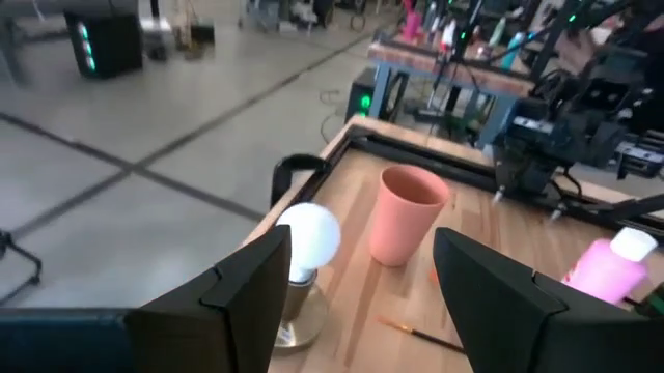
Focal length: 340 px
- Please report the distance between the fingertips and the orange cup. No need to be exact. Reply in plain English.
- I'd put it at 29 centimeters.
